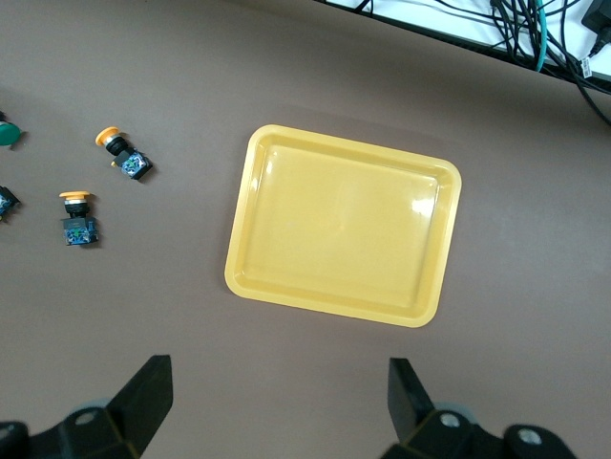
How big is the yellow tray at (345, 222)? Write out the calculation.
True size: about 33.4 cm
Edges: (237, 206), (448, 247)
Apparent size = sqrt((448 - 237)^2 + (247 - 206)^2) = 215 px
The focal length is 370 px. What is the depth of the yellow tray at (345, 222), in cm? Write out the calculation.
Depth = focal length * true size / apparent size = 370 * 33.4 / 215 = 57.5 cm
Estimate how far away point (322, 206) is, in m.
0.589
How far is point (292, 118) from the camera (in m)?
0.584
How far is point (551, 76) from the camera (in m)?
0.609
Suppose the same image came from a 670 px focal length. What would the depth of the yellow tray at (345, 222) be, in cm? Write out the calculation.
Depth = focal length * true size / apparent size = 670 * 33.4 / 215 = 104.1 cm
